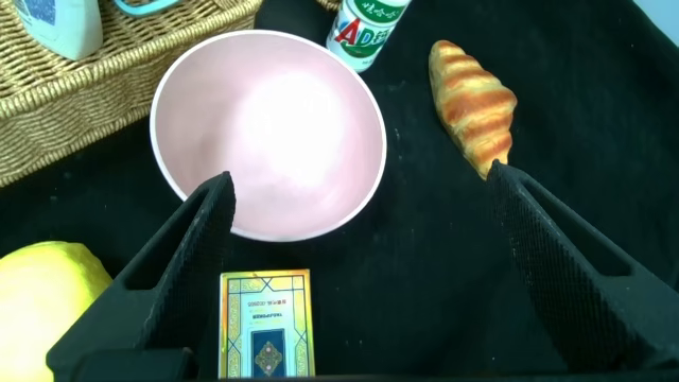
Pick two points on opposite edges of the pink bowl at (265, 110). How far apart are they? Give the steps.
Actual size: about 14.8 cm
Edge pixels: (168, 70), (370, 198)
Apparent size = sqrt((370 - 168)^2 + (198 - 70)^2) = 239 px
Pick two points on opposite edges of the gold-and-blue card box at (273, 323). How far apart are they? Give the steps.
Actual size: about 5.9 cm
Edge pixels: (219, 325), (311, 322)
Apparent size = sqrt((311 - 219)^2 + (325 - 322)^2) = 92 px
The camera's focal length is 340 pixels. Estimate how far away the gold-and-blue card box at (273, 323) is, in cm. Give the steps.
Depth = focal length * actual size / apparent size = 340 * 5.9 / 92 = 21.8 cm
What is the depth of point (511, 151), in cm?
37.1
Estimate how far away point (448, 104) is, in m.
0.333
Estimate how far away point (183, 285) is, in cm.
7.7
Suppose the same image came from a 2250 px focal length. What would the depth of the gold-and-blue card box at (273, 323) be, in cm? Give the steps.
Depth = focal length * actual size / apparent size = 2250 * 5.9 / 92 = 144.3 cm
